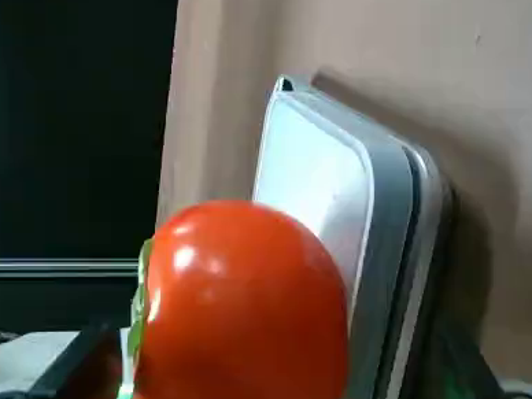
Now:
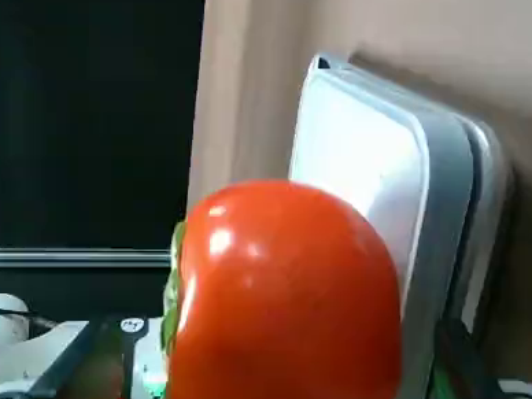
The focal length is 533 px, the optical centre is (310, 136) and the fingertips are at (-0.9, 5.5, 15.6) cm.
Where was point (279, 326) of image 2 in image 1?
[234, 334]
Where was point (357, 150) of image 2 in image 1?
[313, 170]
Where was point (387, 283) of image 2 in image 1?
[335, 295]
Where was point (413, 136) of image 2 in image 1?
[360, 161]
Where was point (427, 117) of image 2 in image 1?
[373, 143]
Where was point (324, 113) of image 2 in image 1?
[285, 134]
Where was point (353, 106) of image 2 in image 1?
[310, 129]
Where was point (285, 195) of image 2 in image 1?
[244, 215]
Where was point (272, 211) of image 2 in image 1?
[232, 231]
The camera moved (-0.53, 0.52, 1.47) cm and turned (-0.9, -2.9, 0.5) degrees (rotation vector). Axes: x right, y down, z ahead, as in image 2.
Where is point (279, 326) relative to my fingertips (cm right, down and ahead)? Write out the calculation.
Match in image 1: (234, 334)
Lens distortion: small
Without the rotation = (234, 334) rotated by (0.9, 2.9, -0.5) degrees = (263, 324)
Shift in x = 263 - 279 = -16 px
Pixels from centre = 263 - 310 = -47 px
Depth = (focal length * move right - pixels from centre * move ahead) / shift = (533 * (-0.53) - (-47) * 1.47) / (-16) = (-282.49 - (-69.09)) / (-16) = -213.4 / (-16) = 13.3 cm
Right of the camera = (x - centre x) * depth / focal length = (279 - 310) * 13.3 / 533 = -0.8 cm
Down from the camera = (y - centre y) * depth / focal length = (326 - 136) * 13.3 / 533 = 4.7 cm
From the fingertips = (right, down, depth) - fingertips = (-0.8, 4.7, 13.3) - (-0.9, 5.5, 15.6) = (0.1, -0.8, -2.3) cm
Is that point where the fingertips would close? yes
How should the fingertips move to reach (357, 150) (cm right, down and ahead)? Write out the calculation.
Match in image 1: (313, 170)
Lens distortion: small, but there's too little parallax to triangulate reliably
Estimated depth: about 19.7 cm
Right of the camera = (x - centre x) * depth / focal length = (357 - 310) * 19.7 / 533 = 1.7 cm
Down from the camera = (y - centre y) * depth / focal length = (150 - 136) * 19.7 / 533 = 0.5 cm
From the fingertips = (right, down, depth) - fingertips = (1.7, 0.5, 19.7) - (-0.9, 5.5, 15.6) = (2.6, -5.0, 4.1) cm
Is that point where the fingertips would close? no
